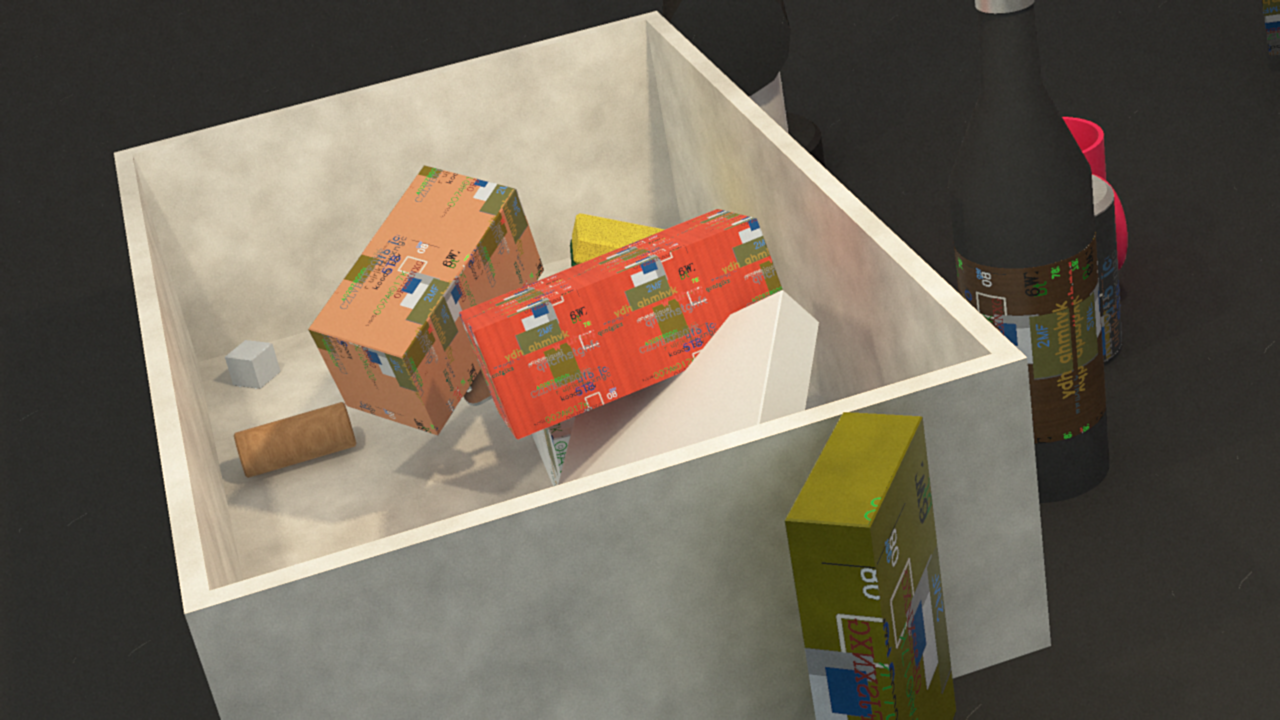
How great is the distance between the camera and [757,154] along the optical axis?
1231 millimetres

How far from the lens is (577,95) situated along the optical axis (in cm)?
143.3

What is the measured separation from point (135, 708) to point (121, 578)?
13.8 centimetres

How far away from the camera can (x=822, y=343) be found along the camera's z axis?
3.969 ft

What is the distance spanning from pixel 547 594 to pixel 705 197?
55.6 centimetres

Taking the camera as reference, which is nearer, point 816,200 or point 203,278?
point 816,200

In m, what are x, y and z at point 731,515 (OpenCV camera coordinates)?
(0.042, 0.072, 0.909)

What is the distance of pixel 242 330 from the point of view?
143.7 centimetres

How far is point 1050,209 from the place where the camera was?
1022 millimetres

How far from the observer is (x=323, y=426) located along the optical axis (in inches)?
49.98

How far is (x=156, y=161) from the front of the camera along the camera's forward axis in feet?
4.478

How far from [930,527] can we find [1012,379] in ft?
0.265

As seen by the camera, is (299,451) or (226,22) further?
(226,22)

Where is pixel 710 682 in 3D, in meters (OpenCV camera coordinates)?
(0.034, 0.156, 0.947)

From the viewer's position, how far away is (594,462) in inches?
41.63

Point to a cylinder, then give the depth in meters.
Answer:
(294, 439), 1.266 meters

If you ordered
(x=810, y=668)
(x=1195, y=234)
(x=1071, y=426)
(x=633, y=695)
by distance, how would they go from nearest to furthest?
(x=810, y=668) < (x=633, y=695) < (x=1071, y=426) < (x=1195, y=234)

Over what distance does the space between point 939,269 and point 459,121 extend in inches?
14.14
